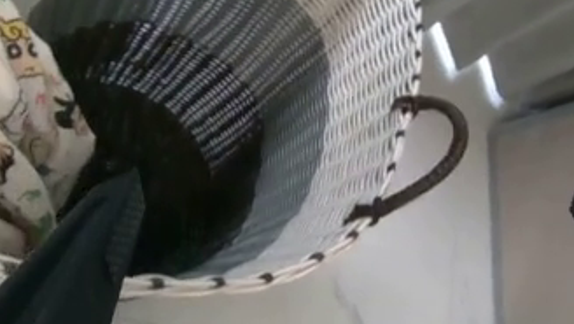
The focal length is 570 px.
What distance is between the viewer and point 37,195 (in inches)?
15.91

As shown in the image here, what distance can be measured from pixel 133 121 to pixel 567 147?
0.94 metres

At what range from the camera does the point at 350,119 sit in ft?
2.10

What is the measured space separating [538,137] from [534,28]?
0.26 metres

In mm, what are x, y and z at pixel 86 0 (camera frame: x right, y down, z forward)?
(-225, -181, 659)

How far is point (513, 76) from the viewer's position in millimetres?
1324

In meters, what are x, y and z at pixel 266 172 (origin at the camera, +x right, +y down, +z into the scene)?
(-0.026, 0.015, 0.772)

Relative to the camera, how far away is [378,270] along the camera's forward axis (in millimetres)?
1075

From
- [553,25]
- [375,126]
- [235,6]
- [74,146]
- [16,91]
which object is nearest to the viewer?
[16,91]

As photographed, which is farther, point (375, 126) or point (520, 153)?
point (520, 153)

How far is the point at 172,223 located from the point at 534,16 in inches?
33.29

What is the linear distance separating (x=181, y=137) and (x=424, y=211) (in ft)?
1.88

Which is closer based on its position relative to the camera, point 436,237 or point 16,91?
point 16,91

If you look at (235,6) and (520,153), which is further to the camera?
(520,153)

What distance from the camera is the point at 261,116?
0.82 metres

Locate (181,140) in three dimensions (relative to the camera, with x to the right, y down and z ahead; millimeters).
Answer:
(-160, -31, 876)

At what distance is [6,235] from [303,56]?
1.563 feet

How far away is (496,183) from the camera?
134.3cm

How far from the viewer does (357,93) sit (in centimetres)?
65.4

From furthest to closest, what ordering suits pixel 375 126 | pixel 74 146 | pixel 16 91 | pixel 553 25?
pixel 553 25 > pixel 375 126 > pixel 74 146 > pixel 16 91

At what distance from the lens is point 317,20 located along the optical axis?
738mm

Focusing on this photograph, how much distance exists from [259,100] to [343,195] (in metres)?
0.31

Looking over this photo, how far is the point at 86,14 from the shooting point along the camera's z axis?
27.04 inches
